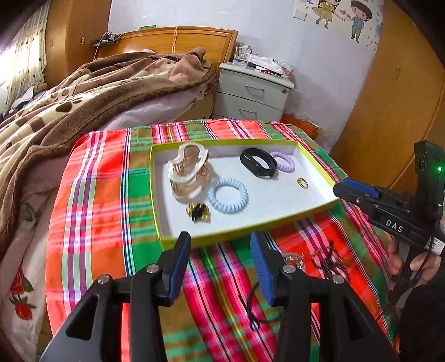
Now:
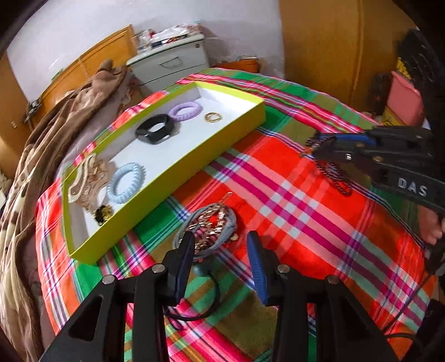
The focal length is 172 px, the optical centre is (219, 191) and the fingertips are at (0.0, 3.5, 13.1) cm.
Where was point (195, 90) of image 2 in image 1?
[292, 148]
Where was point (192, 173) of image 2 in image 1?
[287, 223]
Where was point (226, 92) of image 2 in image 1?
[317, 169]
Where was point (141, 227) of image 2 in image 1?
[238, 243]
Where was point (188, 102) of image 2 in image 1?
[285, 154]
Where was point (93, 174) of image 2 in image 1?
[202, 168]
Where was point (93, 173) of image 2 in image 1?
[203, 167]
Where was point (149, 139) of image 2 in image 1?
[257, 170]
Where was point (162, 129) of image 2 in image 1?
[269, 170]
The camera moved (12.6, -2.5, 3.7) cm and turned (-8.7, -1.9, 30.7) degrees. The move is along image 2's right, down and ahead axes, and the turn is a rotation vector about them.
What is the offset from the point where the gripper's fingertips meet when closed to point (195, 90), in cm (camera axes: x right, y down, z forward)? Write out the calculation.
Same point in image 1: (292, 148)
Lens distortion: too large to triangulate
Estimated depth ≈ 26.2 cm
Right of the camera ≈ -4.3 cm
Down from the camera ≈ -17.7 cm
From the fingertips = (right, down, depth) − fingertips = (-4.3, -17.7, 26.2) − (0.0, 3.5, 13.1) = (-4.3, -21.2, 13.1) cm
Would the fingertips close on that exact spot? no
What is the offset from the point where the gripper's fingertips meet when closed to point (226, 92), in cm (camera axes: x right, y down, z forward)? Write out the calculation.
Same point in image 1: (317, 169)
Lens distortion: too large to triangulate
Estimated depth ≈ 21.9 cm
Right of the camera ≈ 1.0 cm
Down from the camera ≈ -14.3 cm
From the fingertips = (right, down, depth) − fingertips = (1.0, -14.3, 21.9) − (0.0, 3.5, 13.1) = (1.0, -17.8, 8.8) cm
Would the fingertips close on that exact spot? no
